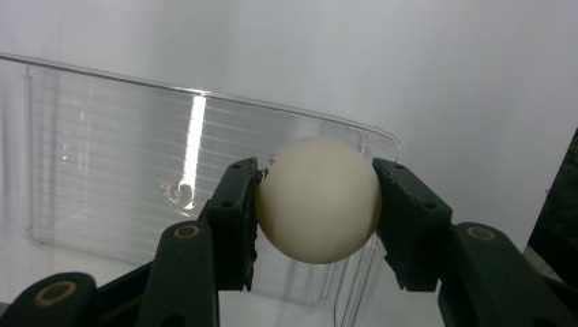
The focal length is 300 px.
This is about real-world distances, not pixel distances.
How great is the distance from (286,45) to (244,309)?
0.700 feet

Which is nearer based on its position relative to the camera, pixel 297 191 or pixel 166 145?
pixel 297 191

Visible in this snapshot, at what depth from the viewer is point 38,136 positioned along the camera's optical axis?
232mm

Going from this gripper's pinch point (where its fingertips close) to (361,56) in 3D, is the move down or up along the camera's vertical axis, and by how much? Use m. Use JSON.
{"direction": "up", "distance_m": 0.079}

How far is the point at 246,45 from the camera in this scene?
0.203 metres

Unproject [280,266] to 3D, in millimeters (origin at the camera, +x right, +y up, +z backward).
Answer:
(-7, -83, -238)

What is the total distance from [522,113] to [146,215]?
0.940ft

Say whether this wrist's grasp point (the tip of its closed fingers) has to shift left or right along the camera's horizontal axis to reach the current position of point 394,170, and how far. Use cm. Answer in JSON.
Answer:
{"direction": "right", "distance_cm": 2.0}

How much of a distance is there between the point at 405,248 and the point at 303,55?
16.3 centimetres

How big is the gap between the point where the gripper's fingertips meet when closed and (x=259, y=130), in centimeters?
11.0

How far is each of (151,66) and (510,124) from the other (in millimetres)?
254

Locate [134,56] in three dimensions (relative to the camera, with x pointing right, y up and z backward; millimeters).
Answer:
(-112, 77, -212)

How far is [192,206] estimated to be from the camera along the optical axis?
23.3 centimetres

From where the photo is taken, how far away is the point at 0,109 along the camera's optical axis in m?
0.230

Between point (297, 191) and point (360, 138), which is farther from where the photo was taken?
point (360, 138)

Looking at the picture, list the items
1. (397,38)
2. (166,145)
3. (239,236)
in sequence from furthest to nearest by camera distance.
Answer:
(166,145), (397,38), (239,236)

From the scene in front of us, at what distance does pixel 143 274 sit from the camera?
61mm

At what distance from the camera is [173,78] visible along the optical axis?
0.213 meters

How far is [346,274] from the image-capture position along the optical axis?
0.237 meters

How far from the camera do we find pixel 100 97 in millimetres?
219

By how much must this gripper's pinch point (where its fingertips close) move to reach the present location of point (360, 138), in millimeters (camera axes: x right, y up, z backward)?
(41, 25, -97)

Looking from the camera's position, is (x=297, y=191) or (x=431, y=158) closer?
(x=297, y=191)

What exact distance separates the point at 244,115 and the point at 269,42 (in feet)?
0.171

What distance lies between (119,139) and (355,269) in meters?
0.210

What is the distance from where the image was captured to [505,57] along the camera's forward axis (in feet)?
0.626

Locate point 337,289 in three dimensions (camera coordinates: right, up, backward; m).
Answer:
(0.039, -0.102, -0.240)

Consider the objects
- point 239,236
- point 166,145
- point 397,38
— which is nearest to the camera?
point 239,236
